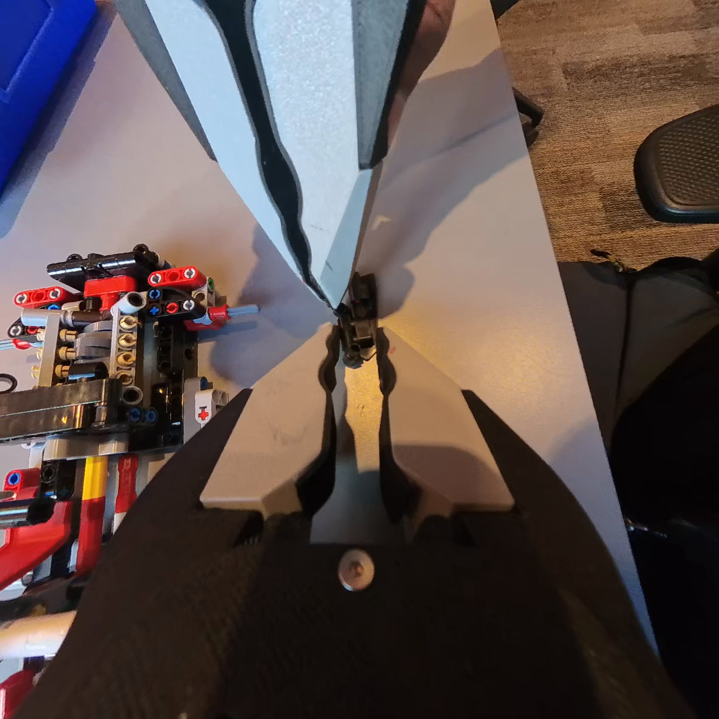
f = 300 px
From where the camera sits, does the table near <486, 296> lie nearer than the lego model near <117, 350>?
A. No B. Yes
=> A
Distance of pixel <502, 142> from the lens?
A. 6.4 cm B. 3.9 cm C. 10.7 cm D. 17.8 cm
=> D
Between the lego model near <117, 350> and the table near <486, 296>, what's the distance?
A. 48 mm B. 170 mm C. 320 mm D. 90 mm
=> B
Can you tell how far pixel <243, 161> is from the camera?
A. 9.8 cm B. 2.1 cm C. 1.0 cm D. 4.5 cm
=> A
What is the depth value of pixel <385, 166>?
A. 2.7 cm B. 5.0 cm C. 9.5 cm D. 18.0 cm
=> D
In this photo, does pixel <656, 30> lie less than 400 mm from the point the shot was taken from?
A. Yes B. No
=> B
